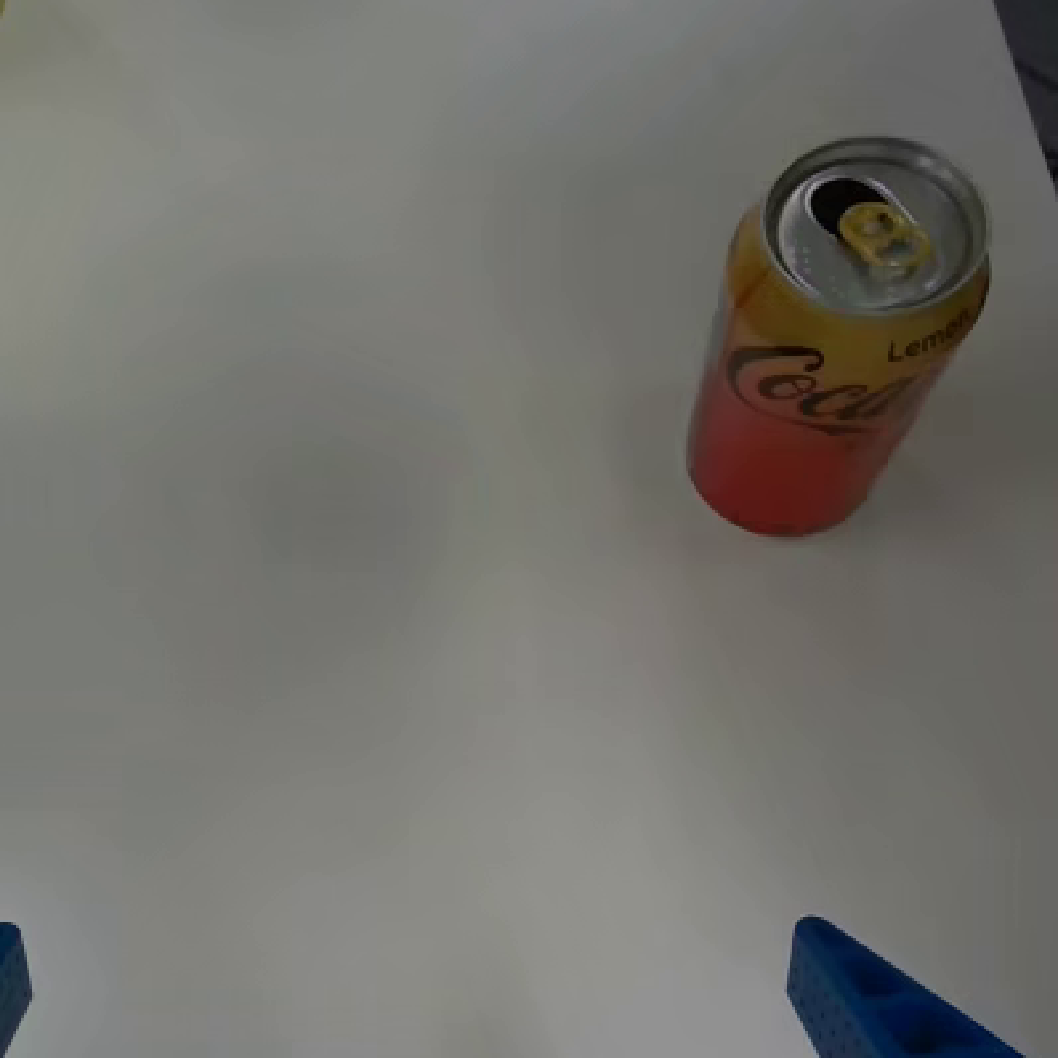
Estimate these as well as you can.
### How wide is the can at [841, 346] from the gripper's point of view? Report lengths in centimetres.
6.4 centimetres or so.

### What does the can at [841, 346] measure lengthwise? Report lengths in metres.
I make the can at [841, 346] about 0.128 metres.

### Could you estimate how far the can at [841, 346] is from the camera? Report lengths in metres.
That's 0.259 metres.

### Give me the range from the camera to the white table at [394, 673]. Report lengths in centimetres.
36.6 centimetres or so.

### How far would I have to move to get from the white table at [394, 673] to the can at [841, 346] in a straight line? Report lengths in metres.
I'd say 0.177 metres.

